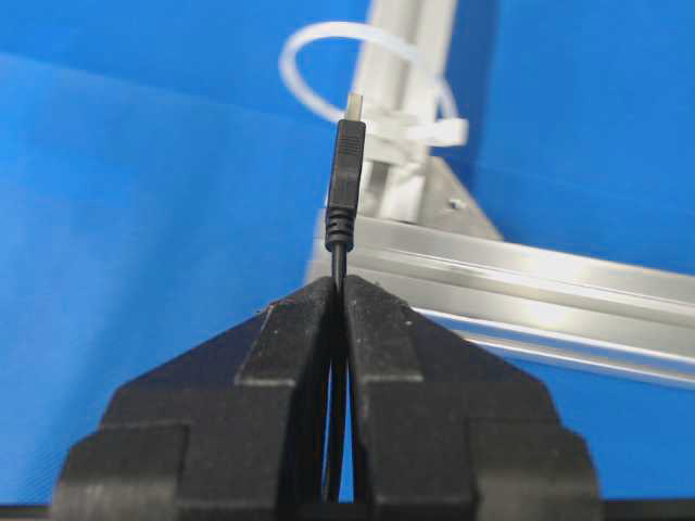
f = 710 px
Seen from the camera, the surface at (x=256, y=411) lies at a depth of 8 cm.
Seen from the camera, the surface at (x=142, y=124) lies at a depth of 27 cm.
Seen from the camera, the surface at (x=553, y=296) lies at a depth of 23 cm.
Seen from the camera, the surface at (x=517, y=124) lies at a depth of 28 cm.
Seen from the camera, the surface at (x=665, y=399) lies at a depth of 24 cm.
Seen from the camera, the surface at (x=264, y=337) lies at a depth of 10 cm.
